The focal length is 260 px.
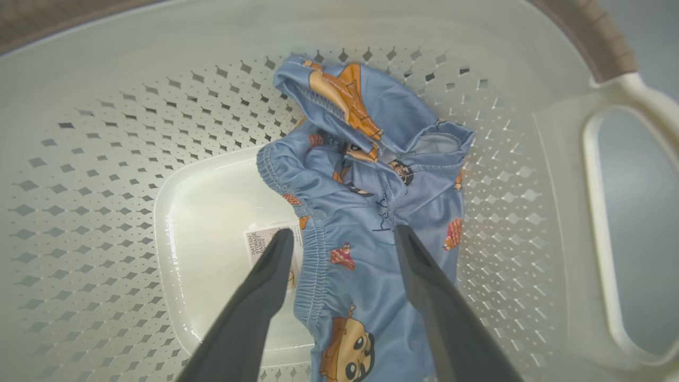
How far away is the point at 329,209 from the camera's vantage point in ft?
0.490

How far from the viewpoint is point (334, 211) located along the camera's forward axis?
0.149m

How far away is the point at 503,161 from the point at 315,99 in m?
0.110

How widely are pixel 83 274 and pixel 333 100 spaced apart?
18.6 cm

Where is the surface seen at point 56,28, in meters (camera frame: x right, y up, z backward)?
(-0.094, 0.057, -0.080)

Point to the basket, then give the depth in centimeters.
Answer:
(105, 158), 15.6 centimeters

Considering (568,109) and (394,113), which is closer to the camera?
(568,109)

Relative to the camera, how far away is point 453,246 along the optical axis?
0.599ft

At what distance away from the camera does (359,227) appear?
156 millimetres

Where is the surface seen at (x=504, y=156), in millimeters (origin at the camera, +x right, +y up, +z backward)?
(93, 25, -147)

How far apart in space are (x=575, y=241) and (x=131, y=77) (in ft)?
0.708

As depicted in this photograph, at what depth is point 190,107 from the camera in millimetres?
144

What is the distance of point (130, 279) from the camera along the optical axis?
18.7 centimetres

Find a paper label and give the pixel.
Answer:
[261,244]

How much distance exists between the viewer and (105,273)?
17.1 centimetres

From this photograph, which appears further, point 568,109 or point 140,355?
point 140,355

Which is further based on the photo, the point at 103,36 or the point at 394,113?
the point at 394,113

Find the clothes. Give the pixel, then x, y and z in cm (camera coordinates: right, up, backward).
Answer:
[371, 174], at (1.9, 1.6, -16.4)

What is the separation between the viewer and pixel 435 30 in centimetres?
11.1

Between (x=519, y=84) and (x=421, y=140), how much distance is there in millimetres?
59
